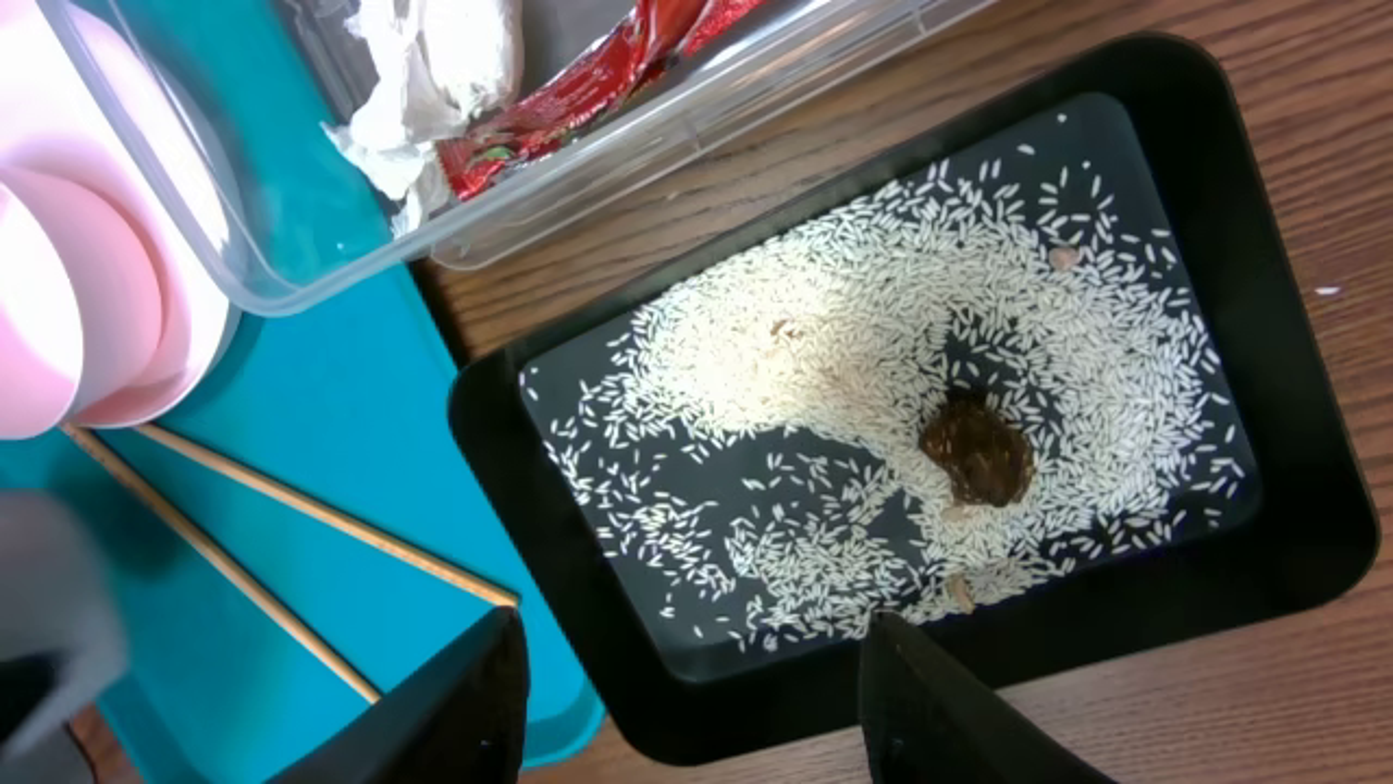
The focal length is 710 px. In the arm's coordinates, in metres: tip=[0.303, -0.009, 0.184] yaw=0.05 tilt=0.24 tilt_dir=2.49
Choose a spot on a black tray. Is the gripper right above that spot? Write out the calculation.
Black tray: pixel (1226, 580)
Where the gripper would land: (784, 350)
Gap right in the image ≈ 0.162 m
Gap up in the image ≈ -0.075 m
Image right, in the arm's axes = (cos(yaw), sin(yaw)) = (cos(0.05), sin(0.05)) = (0.999, 0.050)
Image up, in the arm's axes = (-sin(yaw), cos(yaw)) = (-0.050, 0.999)
Move = gap right · image right + gap up · image up = 0.162 · (0.999, 0.050) + (-0.075) · (-0.050, 0.999) = (0.166, -0.067) m
Goal = tip + move = (0.303, -0.009) + (0.166, -0.067) = (0.469, -0.076) m
Length of the move = √(0.166² + (-0.067)²) = 0.179 m
Lined up (within 0.02 m)? 0.179 ≥ 0.02, so no
